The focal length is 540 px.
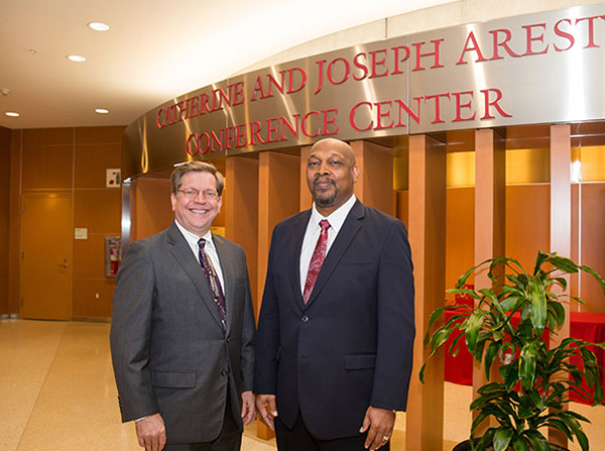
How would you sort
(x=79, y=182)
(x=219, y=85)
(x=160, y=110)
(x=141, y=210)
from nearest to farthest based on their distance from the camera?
(x=219, y=85)
(x=160, y=110)
(x=141, y=210)
(x=79, y=182)

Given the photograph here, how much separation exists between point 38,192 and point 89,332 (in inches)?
112

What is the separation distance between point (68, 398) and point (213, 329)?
371cm

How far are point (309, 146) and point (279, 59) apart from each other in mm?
1784

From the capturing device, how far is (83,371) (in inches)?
234

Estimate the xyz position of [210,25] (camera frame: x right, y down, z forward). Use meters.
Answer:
(-0.80, -1.74, 4.68)

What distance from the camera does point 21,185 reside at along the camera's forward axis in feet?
31.2

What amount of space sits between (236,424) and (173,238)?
767mm

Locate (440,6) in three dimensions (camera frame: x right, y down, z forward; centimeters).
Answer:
(104, -165, 405)

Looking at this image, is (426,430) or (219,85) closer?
(426,430)

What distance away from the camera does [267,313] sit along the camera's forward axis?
213 cm

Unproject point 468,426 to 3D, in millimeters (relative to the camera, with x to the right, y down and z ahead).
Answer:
(1311, 1586, 4242)

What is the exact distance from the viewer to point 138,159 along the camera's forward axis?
5.89m

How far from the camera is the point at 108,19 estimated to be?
463cm

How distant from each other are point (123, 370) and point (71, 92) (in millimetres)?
6152

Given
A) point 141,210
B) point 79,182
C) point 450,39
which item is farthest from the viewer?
point 79,182

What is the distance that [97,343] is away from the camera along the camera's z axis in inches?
292

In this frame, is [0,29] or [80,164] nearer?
[0,29]

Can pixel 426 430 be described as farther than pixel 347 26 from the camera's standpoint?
No

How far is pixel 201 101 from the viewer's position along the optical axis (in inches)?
180

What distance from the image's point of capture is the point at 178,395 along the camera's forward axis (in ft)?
6.43

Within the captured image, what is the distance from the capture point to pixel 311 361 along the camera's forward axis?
6.28ft

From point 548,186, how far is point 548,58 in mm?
3392
